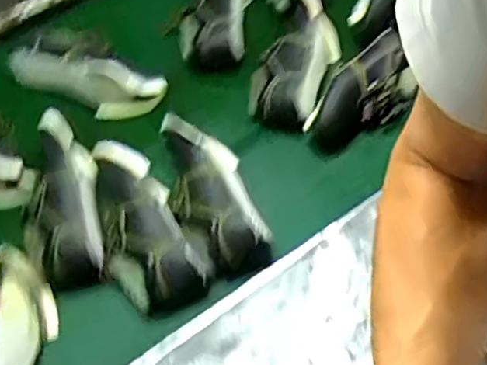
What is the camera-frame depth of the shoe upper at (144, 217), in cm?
94.7
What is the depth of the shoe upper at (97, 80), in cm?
114.4
